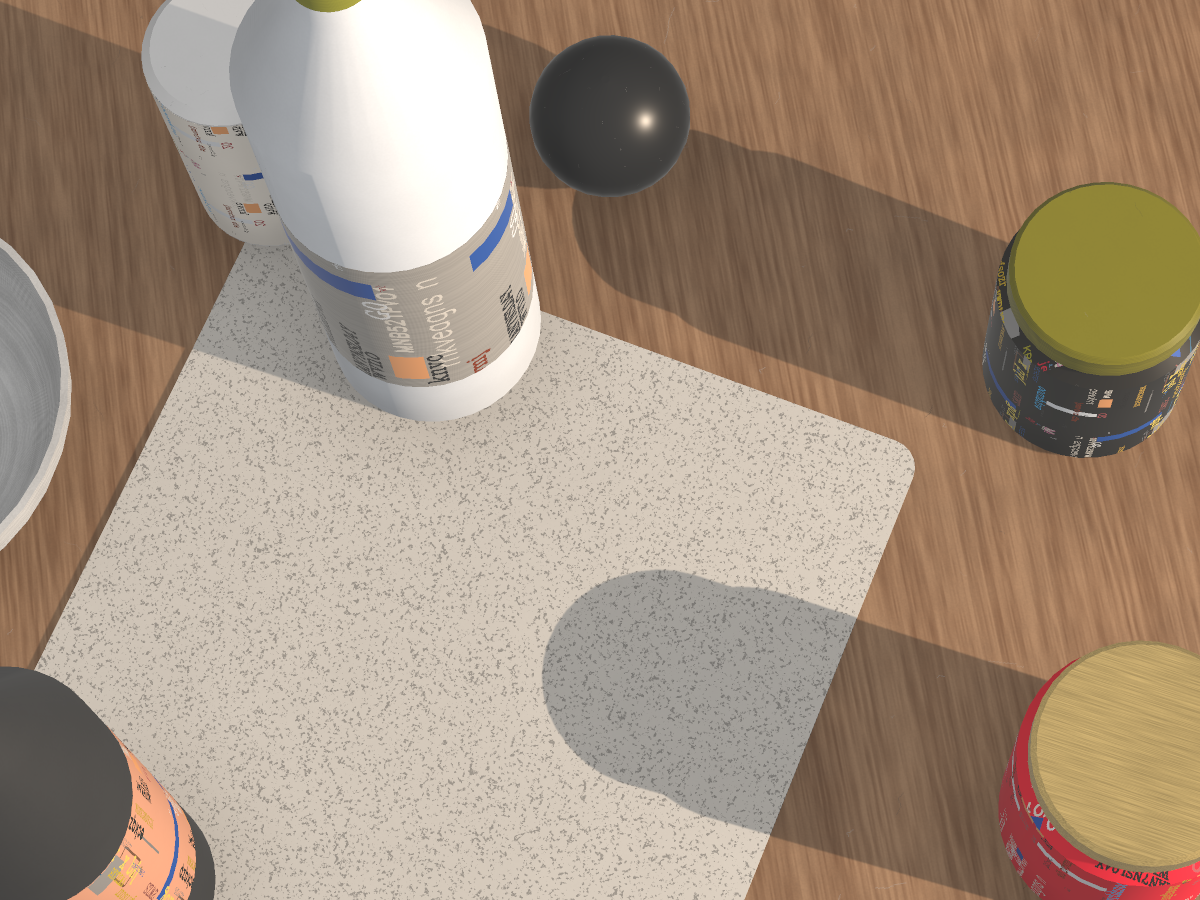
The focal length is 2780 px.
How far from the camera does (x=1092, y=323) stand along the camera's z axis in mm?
1036

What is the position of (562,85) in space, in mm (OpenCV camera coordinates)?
(-15, -148, 1127)

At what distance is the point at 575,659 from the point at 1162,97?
0.35 meters

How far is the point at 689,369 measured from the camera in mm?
1146

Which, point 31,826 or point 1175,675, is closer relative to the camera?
point 31,826

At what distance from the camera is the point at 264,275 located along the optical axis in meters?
1.17

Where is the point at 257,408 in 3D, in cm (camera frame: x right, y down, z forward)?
(-14.2, -1.7, 115.2)

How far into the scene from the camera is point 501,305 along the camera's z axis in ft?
3.52

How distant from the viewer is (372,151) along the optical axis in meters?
0.92

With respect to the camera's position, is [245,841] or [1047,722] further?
[245,841]

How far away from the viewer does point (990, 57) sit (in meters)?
1.19

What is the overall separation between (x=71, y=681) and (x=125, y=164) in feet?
0.75

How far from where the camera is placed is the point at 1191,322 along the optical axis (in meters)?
1.03

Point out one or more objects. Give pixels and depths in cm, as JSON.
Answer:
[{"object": "ball", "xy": [609, 116], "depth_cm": 111.9}]

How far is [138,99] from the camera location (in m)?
1.21

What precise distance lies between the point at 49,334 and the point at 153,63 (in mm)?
123

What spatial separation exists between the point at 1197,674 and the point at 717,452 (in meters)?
0.24

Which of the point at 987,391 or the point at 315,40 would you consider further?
the point at 987,391
